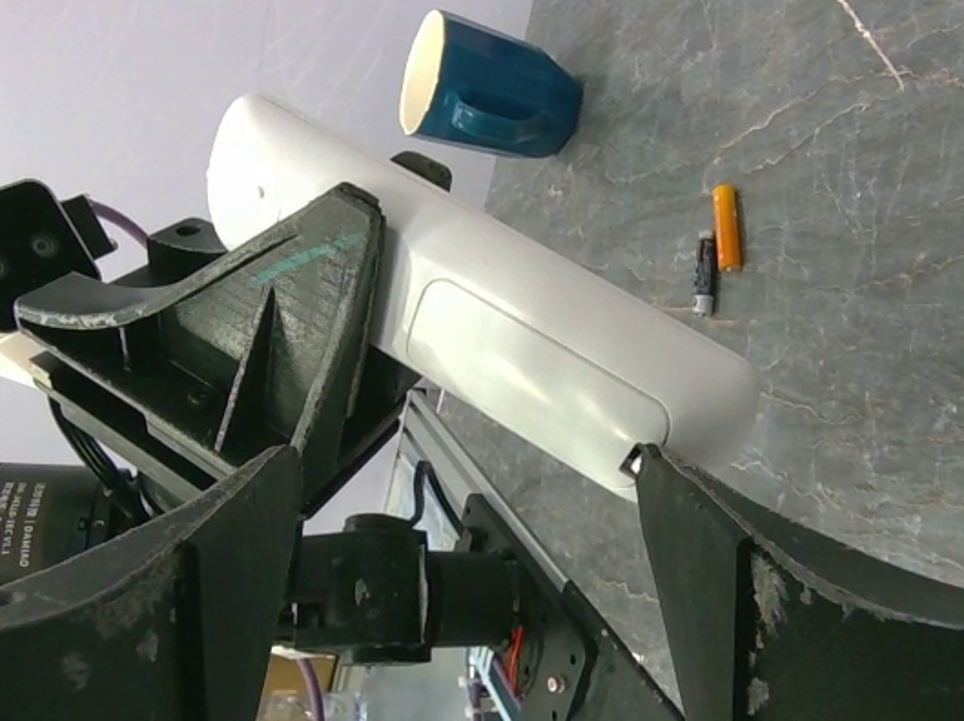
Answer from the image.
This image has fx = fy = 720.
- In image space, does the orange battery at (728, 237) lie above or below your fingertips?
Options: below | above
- above
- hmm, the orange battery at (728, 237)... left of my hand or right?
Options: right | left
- right
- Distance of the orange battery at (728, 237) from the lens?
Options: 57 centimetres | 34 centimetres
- 34 centimetres
